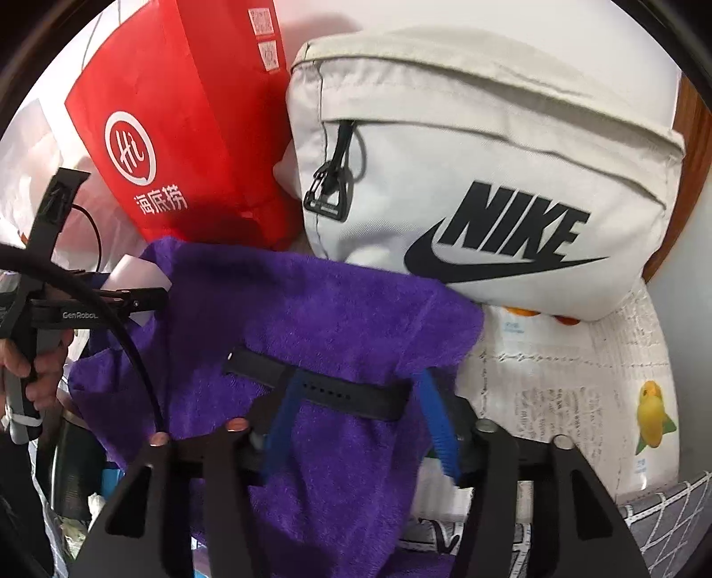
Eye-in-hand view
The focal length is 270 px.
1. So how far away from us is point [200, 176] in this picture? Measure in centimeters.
The depth is 17.0 cm.
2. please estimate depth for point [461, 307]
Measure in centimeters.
Depth: 16.5 cm.
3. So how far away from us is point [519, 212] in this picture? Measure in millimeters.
Depth: 131 mm.
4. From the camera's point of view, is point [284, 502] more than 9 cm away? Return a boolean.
True
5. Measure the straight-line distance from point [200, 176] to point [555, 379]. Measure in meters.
They're about 0.310 m apart.
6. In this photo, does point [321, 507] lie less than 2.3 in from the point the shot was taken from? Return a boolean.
False
